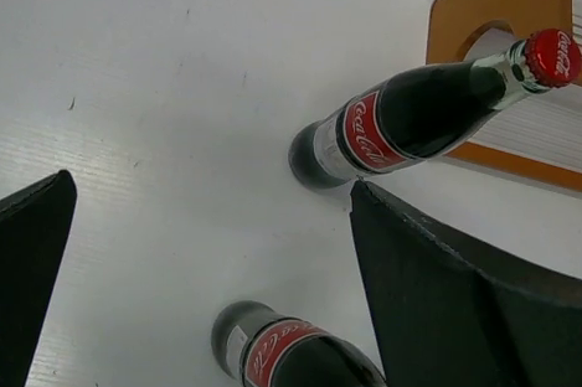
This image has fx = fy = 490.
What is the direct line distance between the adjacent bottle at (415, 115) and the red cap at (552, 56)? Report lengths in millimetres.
88 mm
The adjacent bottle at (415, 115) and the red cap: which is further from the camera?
The adjacent bottle
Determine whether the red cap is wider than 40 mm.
No
